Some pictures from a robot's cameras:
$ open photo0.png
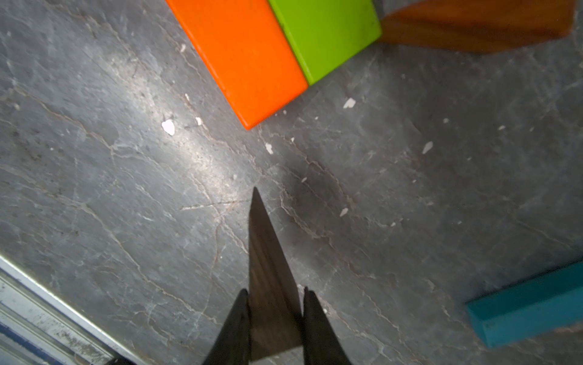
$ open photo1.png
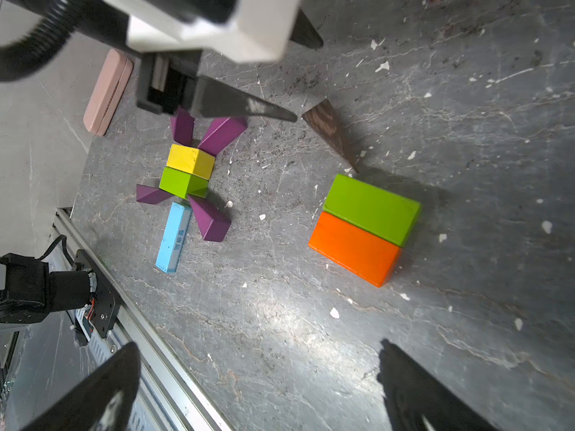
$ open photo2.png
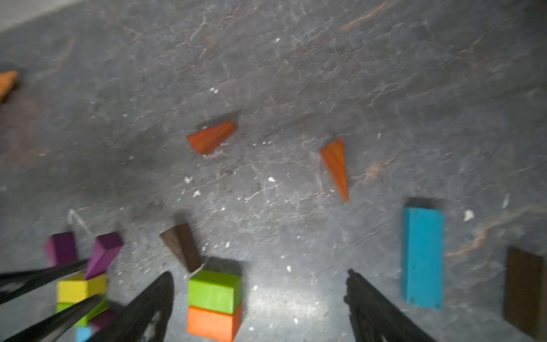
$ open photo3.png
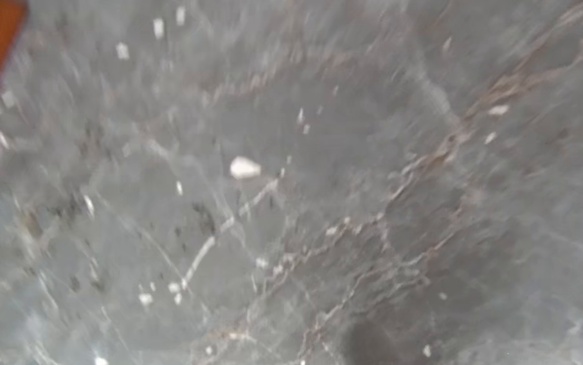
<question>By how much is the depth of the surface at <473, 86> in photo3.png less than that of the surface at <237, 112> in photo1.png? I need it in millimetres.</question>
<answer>34 millimeters</answer>
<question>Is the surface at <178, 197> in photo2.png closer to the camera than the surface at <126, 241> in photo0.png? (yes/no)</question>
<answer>no</answer>
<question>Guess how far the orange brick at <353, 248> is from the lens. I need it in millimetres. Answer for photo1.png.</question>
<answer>181 millimeters</answer>
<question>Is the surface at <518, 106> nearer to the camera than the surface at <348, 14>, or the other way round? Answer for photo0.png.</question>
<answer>the surface at <348, 14></answer>
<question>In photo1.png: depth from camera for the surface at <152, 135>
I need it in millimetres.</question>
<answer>391 millimeters</answer>
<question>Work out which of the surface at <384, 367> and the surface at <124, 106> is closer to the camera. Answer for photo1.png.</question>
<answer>the surface at <384, 367></answer>
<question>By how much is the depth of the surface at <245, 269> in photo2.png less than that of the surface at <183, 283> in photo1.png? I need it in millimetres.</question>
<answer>55 millimeters</answer>
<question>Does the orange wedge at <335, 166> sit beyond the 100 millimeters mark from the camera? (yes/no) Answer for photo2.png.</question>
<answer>yes</answer>
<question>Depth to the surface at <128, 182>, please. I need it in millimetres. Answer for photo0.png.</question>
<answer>121 millimeters</answer>
